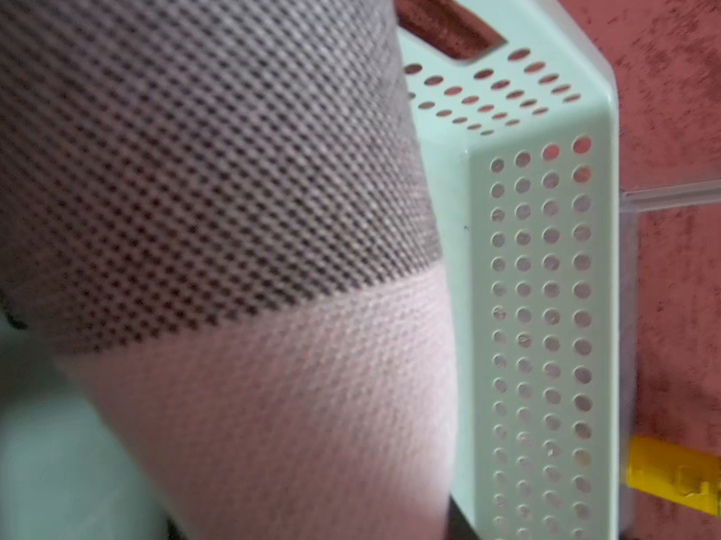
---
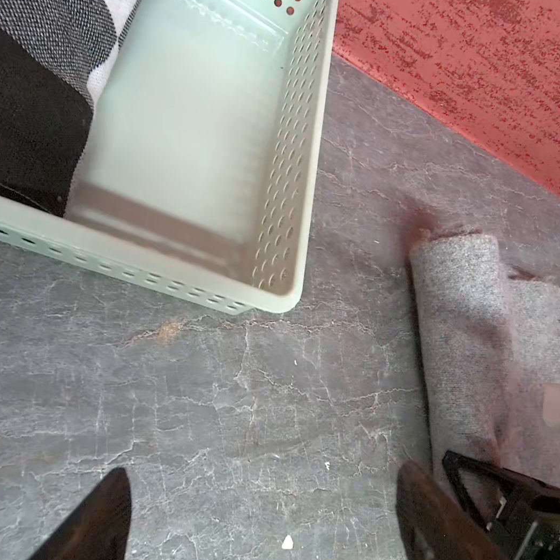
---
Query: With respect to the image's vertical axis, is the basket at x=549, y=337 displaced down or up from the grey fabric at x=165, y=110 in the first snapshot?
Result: Down.
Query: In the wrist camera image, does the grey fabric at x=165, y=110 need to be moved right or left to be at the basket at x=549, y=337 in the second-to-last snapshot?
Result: Right.
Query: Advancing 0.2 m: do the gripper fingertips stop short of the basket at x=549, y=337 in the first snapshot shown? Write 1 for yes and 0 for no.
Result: 0
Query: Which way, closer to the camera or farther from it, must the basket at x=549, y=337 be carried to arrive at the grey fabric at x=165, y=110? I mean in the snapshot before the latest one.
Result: Closer.
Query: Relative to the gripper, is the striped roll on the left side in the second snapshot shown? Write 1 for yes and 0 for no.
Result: 1
